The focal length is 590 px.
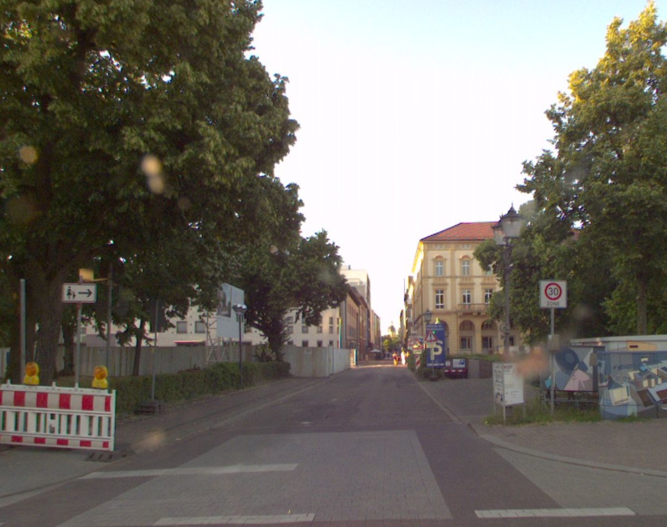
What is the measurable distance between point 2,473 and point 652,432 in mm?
10398

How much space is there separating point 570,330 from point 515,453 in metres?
40.1

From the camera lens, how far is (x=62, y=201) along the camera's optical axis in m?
12.1

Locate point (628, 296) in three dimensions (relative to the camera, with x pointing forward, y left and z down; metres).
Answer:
(27.34, -14.33, 1.57)

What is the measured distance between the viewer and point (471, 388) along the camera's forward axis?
84.6 feet

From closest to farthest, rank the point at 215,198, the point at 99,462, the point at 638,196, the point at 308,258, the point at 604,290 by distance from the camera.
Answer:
the point at 99,462, the point at 215,198, the point at 638,196, the point at 308,258, the point at 604,290

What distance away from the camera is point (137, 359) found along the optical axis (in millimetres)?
39138

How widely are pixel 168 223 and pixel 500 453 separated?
8.41 metres

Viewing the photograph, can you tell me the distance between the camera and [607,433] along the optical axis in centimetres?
997

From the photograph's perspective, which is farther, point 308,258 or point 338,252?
point 338,252

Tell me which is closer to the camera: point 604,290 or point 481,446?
point 481,446

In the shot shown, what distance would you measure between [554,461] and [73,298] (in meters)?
8.59

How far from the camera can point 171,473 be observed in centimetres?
814

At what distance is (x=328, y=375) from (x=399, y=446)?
30.2 metres

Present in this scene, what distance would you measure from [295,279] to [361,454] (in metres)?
25.3

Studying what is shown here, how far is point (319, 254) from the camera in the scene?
1444 inches

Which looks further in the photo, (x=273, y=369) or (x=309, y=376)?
(x=309, y=376)

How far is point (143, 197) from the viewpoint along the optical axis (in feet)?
37.4

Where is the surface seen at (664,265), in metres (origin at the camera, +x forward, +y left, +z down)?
(21.80, -12.79, 0.10)

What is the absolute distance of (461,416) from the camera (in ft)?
47.0

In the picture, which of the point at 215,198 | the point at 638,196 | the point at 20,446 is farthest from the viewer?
the point at 638,196

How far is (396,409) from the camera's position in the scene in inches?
675

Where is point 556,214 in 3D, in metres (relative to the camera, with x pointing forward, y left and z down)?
(23.88, -9.20, -1.95)
